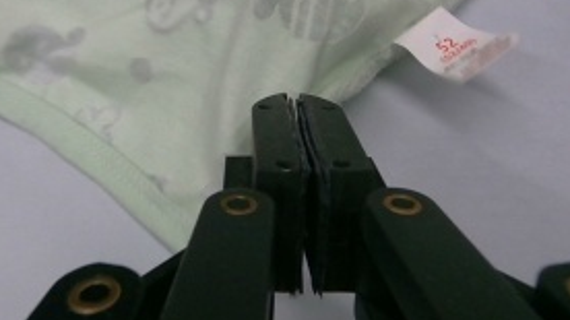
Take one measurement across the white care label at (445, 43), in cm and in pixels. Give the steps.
True size ≈ 2.3 cm
Endpoints: (408, 29), (491, 61)
Size in pixels = √((491 - 408)² + (61 - 29)²) = 89 px
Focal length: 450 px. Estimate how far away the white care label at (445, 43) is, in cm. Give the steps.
Depth = focal length · true size / size in pixels = 450 · 2.3 / 89 = 11.6 cm
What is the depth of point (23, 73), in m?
0.160
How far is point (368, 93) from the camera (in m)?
0.125
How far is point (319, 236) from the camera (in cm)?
7.5
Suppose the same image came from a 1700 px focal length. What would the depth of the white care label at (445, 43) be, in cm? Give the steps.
Depth = focal length · true size / size in pixels = 1700 · 2.3 / 89 = 43.9 cm
